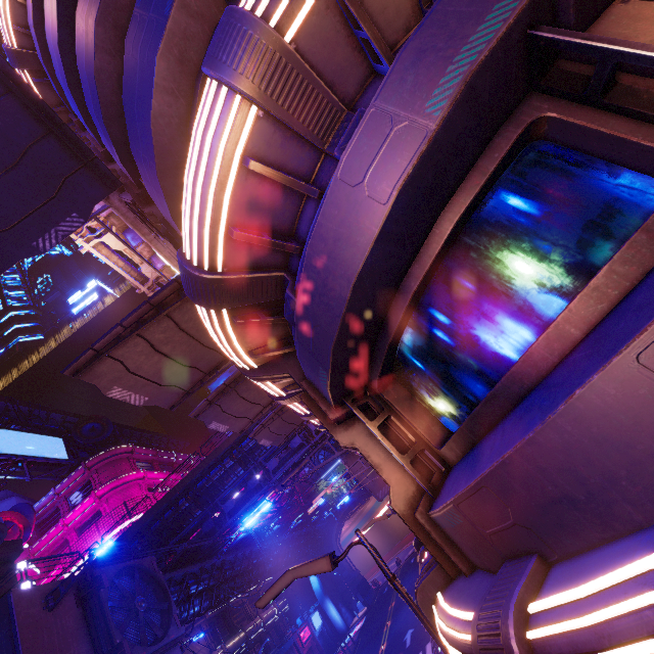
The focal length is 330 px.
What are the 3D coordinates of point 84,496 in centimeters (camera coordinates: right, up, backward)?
(-3259, -2271, -4391)

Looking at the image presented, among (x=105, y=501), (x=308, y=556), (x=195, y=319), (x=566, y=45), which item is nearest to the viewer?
(x=566, y=45)

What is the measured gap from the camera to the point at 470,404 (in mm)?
3217

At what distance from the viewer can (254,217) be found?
3.67 m

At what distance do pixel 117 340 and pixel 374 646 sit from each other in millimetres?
35421

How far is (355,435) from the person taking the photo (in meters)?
4.77

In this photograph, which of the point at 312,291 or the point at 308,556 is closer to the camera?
the point at 312,291

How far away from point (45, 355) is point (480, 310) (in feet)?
336

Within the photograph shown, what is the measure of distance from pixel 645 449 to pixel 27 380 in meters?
101

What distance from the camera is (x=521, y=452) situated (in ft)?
7.05

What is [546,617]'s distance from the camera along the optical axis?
188cm

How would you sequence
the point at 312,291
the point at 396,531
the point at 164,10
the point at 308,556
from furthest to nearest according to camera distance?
the point at 396,531
the point at 308,556
the point at 164,10
the point at 312,291

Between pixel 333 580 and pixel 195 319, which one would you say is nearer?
pixel 195 319

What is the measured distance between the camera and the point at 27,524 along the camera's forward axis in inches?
1403

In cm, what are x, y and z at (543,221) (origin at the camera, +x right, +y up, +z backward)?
(166, 81, -251)

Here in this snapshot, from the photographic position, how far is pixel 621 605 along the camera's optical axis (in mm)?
1514

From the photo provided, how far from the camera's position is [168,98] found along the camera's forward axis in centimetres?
503

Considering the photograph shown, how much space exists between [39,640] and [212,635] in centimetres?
3405

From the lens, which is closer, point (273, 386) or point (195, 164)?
point (195, 164)

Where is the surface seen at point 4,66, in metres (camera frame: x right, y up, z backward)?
(-6.25, 5.04, -6.34)

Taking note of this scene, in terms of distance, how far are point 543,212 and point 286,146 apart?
2437 millimetres

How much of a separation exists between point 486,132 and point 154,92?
4957 mm

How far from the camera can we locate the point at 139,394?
9.76m
